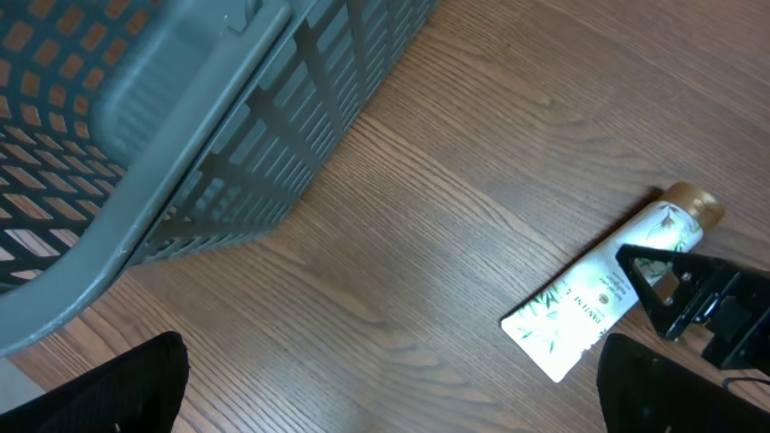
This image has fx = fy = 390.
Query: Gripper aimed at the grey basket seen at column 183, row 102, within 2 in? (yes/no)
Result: no
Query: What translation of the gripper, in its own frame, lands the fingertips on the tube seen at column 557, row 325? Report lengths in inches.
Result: right 6.2 in, down 6.9 in, forward 8.2 in
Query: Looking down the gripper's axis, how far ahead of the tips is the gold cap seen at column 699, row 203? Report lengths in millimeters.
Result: roughly 243 mm
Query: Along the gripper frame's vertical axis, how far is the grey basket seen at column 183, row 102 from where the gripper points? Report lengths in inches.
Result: up 1.9 in
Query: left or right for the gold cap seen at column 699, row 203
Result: right
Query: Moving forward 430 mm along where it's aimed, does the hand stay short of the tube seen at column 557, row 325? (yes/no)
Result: no
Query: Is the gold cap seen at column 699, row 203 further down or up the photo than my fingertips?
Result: up
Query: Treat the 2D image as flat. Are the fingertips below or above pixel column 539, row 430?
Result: above
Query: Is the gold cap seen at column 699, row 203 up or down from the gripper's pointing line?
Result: down
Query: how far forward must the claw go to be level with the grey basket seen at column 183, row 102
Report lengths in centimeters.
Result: roughly 7.3 cm
